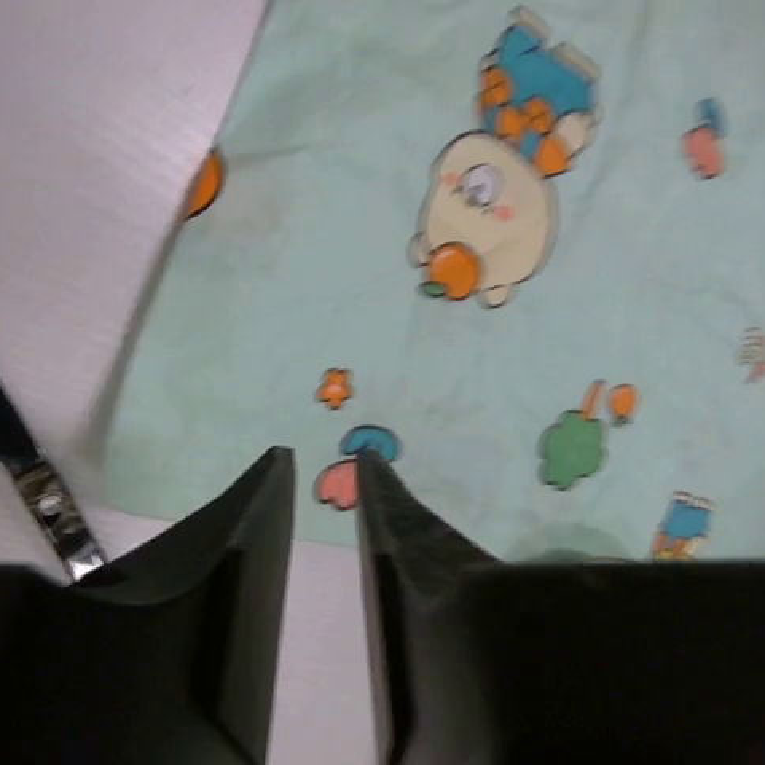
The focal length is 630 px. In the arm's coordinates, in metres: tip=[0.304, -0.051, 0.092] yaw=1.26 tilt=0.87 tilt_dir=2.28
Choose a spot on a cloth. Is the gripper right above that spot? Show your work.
Cloth: at (526, 246)
Spot straight below the gripper: (211, 406)
Gap right in the image ≈ 0.145 m
Gap up in the image ≈ 0.056 m
Image right, in the arm's axes = (cos(yaw), sin(yaw)) = (cos(1.26), sin(1.26)) = (0.306, 0.952)
Image up, in the arm's axes = (-sin(yaw), cos(yaw)) = (-0.952, 0.306)
Move = gap right × image right + gap up × image up = 0.145 × (0.306, 0.952) + 0.056 × (-0.952, 0.306) = (-0.009, 0.155) m
Target = tip + move = (0.304, -0.051) + (-0.009, 0.155) = (0.295, 0.104) m
Distance to move = √((-0.009)² + 0.155²) = 0.155 m
Lined up (within 0.02 m)? 0.155 ≥ 0.02, so no
